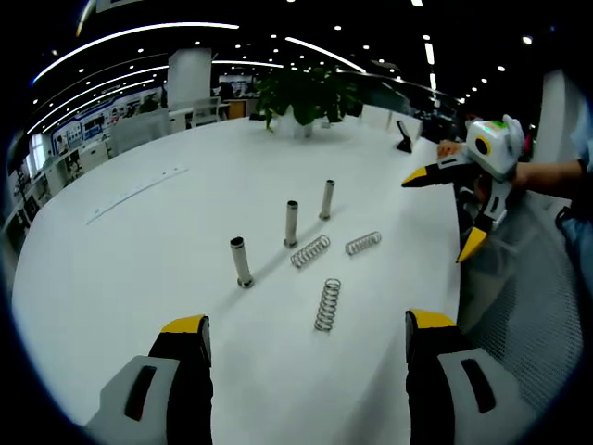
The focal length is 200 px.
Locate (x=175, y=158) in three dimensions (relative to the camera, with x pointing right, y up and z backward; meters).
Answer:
(-0.382, 0.197, -0.469)

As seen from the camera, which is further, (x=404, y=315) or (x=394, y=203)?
(x=394, y=203)

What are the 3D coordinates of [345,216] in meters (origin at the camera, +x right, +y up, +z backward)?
(0.063, 0.014, -0.301)

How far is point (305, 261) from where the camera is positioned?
8.73 inches

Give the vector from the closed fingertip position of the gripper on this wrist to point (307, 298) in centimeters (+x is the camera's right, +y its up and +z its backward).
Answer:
(-0.1, -1.4, -6.9)

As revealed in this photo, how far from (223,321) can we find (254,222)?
0.148 meters

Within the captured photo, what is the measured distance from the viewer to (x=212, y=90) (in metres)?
4.161

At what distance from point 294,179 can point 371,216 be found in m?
0.171

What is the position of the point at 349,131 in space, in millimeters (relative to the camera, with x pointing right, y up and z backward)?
(237, 491, -926)

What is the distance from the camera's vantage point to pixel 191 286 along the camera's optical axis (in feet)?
0.582

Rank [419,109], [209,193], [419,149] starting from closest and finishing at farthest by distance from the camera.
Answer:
[209,193]
[419,149]
[419,109]

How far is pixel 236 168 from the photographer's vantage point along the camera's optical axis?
1.376 feet

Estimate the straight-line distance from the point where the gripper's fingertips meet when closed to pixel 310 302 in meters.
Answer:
0.068

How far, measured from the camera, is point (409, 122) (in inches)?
44.87

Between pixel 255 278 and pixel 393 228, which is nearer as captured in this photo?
pixel 255 278

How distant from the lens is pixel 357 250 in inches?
9.41

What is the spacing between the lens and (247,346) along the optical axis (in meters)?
0.140

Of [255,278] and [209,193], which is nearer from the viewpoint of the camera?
[255,278]

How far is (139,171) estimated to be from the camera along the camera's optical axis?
0.401m

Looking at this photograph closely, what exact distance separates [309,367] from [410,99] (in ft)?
19.393

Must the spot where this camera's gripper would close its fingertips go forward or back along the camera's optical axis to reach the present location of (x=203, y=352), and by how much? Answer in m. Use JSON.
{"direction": "back", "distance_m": 0.047}

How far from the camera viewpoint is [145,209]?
27.2 cm

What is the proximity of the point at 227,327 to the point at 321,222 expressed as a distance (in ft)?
0.617

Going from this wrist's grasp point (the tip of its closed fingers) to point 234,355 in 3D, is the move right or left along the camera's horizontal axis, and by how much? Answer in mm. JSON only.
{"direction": "left", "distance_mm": 61}

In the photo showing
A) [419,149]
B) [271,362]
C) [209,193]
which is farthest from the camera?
[419,149]

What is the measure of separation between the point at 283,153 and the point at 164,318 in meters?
0.485
